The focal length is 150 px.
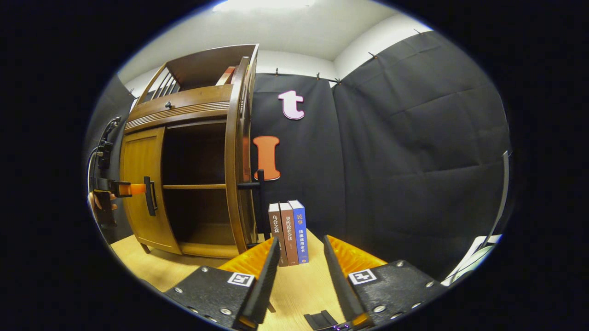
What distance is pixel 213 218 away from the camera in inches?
28.98

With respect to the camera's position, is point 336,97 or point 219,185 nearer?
point 219,185

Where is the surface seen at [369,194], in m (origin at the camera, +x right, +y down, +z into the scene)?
(0.452, 0.183, 0.823)

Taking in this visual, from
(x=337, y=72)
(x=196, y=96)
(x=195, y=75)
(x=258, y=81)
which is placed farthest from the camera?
(x=337, y=72)

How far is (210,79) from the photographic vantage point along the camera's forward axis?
722 mm

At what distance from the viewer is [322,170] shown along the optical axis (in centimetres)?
101.7

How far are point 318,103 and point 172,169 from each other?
1.187 m

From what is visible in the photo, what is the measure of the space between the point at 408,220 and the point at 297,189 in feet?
2.374

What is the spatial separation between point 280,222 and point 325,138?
0.786 meters

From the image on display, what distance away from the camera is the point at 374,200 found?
770 mm

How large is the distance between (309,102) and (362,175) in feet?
2.486

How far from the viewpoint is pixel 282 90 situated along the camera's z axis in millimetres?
1048

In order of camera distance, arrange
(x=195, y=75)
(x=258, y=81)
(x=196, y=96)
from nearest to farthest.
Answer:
1. (x=196, y=96)
2. (x=195, y=75)
3. (x=258, y=81)

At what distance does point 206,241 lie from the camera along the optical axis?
0.497m

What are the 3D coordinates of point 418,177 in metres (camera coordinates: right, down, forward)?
(0.572, 0.048, 0.516)

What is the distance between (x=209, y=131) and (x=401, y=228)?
3.388 feet

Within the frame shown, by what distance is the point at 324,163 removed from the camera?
1.027 metres

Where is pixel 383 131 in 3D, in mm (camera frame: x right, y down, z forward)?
(503, -244, 726)

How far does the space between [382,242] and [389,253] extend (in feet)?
0.292

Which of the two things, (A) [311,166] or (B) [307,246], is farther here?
(A) [311,166]

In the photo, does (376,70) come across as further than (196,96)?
Yes

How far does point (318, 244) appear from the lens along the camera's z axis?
2.117 feet

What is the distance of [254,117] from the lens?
979 mm
